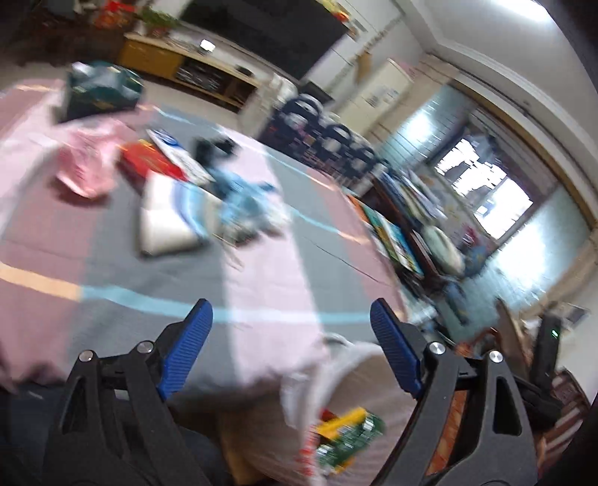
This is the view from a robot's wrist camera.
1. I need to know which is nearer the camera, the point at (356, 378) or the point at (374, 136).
The point at (356, 378).
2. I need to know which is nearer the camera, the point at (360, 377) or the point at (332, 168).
The point at (360, 377).
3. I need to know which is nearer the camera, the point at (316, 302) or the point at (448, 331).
The point at (316, 302).
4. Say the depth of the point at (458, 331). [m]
Roughly 1.84 m.
